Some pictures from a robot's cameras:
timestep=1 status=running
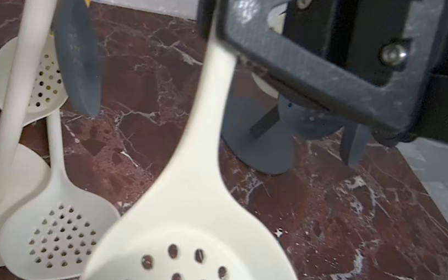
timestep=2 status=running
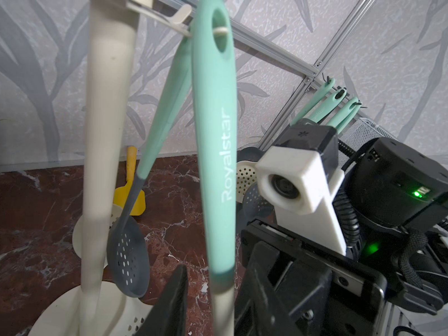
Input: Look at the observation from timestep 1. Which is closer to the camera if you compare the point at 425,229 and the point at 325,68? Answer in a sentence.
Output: Comparing the point at 425,229 with the point at 325,68, the nearer to the camera is the point at 325,68.
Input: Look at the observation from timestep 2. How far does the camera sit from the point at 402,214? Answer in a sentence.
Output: The point at 402,214 sits 155 mm from the camera.
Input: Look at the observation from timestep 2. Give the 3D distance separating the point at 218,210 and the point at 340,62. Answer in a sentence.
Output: A straight line from the point at 218,210 to the point at 340,62 would be 866 mm long.
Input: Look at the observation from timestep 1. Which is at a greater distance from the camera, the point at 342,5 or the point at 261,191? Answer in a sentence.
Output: In terms of distance to the camera, between the point at 342,5 and the point at 261,191 the larger belongs to the point at 261,191.
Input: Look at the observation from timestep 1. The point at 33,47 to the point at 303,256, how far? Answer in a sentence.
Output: The straight-line distance between the point at 33,47 and the point at 303,256 is 446 mm.
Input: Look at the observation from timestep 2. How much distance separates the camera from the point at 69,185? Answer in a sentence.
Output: In camera coordinates, the point at 69,185 has a depth of 413 mm.
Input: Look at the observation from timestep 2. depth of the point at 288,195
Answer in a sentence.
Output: The estimated depth of the point at 288,195 from the camera is 112 mm.
